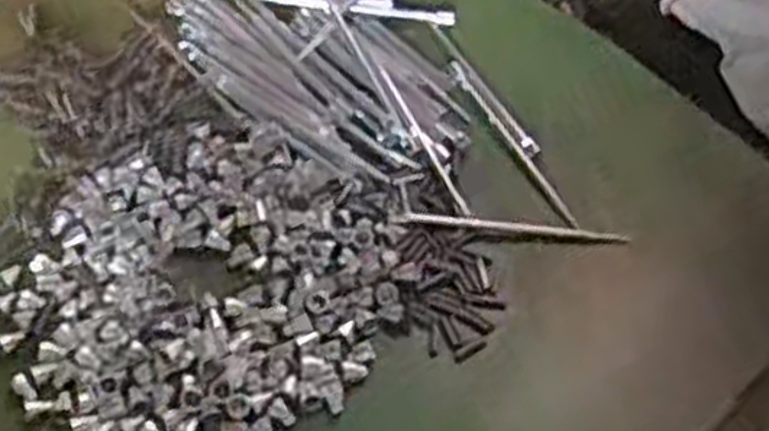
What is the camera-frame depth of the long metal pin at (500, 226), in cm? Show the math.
Edge pixels: (399, 219), (629, 242)
Physical size parallel to the image plane ≈ 8.5 cm
Apparent size = sqrt((629 - 399)^2 + (242 - 219)^2) = 231 px
Focal length ≈ 1060 px
Distance = focal length * physical size / apparent size = 1060 * 8.5 / 231 = 39.0 cm
